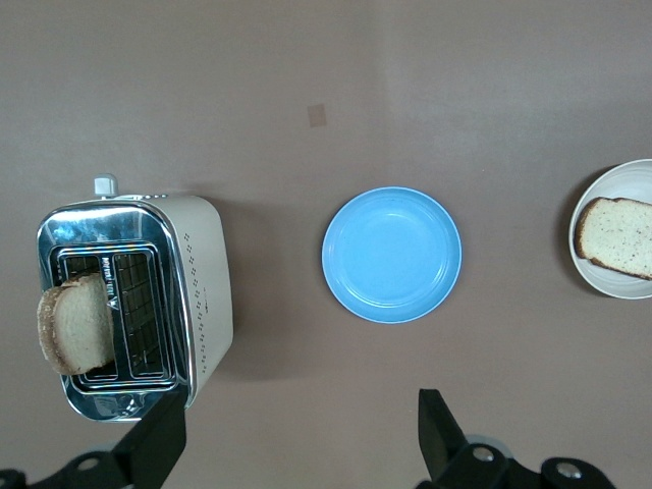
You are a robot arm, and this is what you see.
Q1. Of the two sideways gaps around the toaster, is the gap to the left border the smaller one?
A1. Yes.

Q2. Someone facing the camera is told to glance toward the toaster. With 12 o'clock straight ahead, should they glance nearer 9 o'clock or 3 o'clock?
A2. 3 o'clock.

